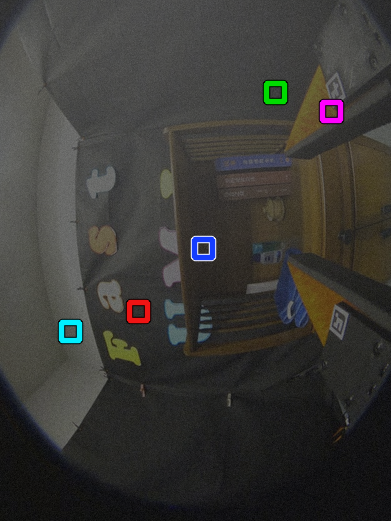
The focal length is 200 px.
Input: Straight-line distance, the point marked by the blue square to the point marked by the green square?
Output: 35.4 inches
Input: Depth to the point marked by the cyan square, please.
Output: 62.9 inches
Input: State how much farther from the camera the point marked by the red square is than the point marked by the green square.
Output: 23.2 inches
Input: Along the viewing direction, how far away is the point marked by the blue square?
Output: 30.7 inches
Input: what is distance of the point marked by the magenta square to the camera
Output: 2.2 inches
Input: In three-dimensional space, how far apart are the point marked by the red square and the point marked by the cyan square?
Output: 44.7 inches
